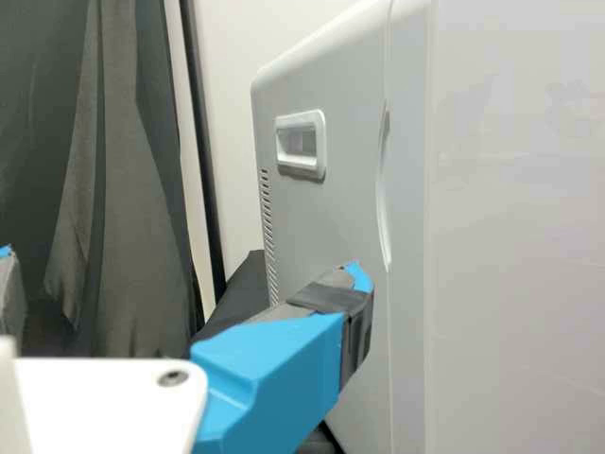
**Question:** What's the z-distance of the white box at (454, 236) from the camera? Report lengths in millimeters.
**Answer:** Looks like 216 millimeters.

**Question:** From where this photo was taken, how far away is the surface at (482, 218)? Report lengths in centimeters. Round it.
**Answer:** 22 centimeters.

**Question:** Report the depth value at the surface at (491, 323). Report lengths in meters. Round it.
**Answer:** It's roughly 0.23 meters from the lens.

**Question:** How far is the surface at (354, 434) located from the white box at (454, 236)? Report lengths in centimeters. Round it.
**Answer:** That's roughly 22 centimeters.

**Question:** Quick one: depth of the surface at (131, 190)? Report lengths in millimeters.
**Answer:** 826 millimeters from the camera.

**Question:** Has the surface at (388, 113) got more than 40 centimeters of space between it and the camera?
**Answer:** no

